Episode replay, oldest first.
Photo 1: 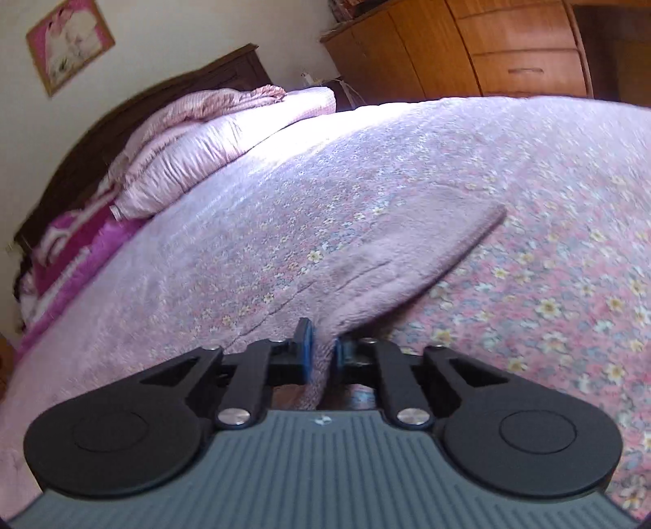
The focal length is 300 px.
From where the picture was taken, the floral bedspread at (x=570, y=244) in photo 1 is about 4.7 in away.
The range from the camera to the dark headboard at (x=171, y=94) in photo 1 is 60.6 in.
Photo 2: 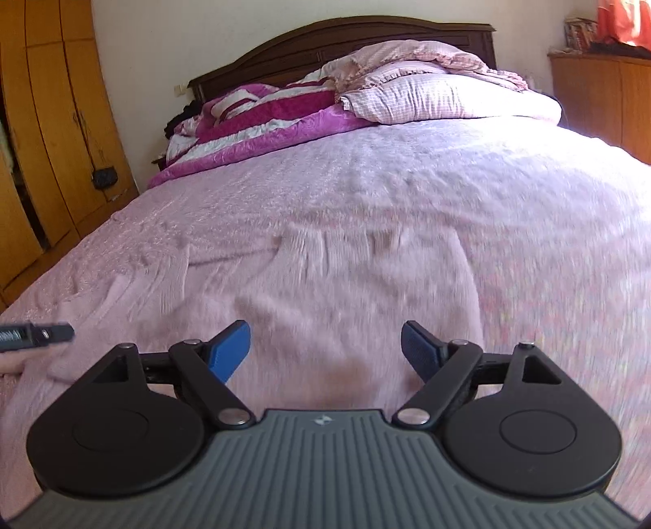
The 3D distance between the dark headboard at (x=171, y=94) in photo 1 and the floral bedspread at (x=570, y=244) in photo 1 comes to 80.6 in.
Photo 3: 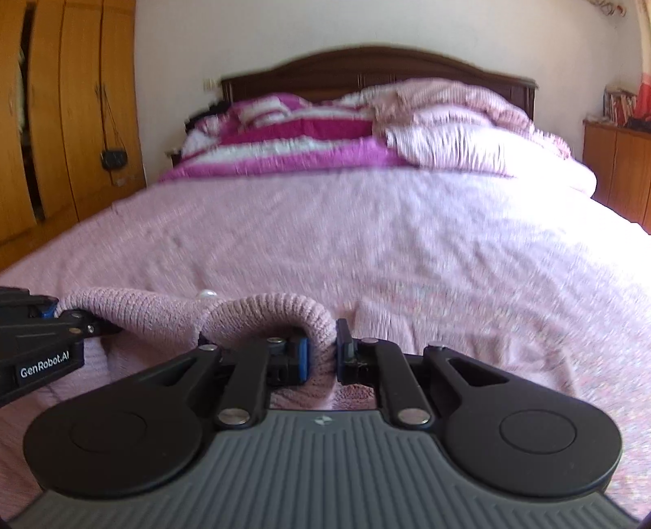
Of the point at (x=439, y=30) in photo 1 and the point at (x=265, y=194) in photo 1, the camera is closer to the point at (x=265, y=194) in photo 1.
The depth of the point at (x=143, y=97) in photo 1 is 57.7 in.
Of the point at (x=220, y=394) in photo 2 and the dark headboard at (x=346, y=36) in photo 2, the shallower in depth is the point at (x=220, y=394) in photo 2.
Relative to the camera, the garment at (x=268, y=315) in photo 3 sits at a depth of 5.0 in.
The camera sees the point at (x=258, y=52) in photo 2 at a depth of 66.6 in.
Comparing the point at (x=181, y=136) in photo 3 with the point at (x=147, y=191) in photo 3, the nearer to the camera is the point at (x=147, y=191) in photo 3.
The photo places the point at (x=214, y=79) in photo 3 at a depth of 73.6 in.
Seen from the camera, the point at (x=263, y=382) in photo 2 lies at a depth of 6.9 in.
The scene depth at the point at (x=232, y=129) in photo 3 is 67.2 in.
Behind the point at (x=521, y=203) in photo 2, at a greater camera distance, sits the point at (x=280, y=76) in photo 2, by 56.5 in.
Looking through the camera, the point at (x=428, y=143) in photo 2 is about 28.1 in away.
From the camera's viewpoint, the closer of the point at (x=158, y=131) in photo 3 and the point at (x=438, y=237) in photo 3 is the point at (x=438, y=237) in photo 3.
